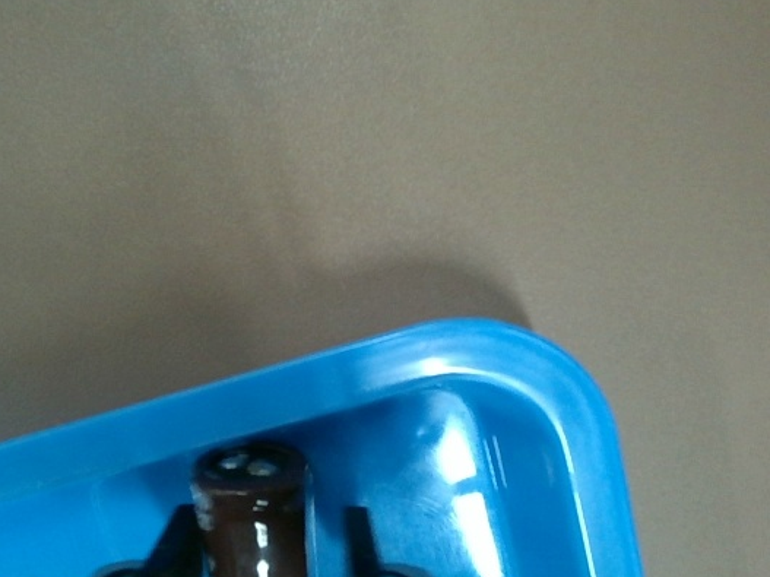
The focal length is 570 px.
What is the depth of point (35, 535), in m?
0.17
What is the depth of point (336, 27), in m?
0.13
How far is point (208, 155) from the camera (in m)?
0.14
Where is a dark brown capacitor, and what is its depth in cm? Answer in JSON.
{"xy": [249, 490], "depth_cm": 13.0}
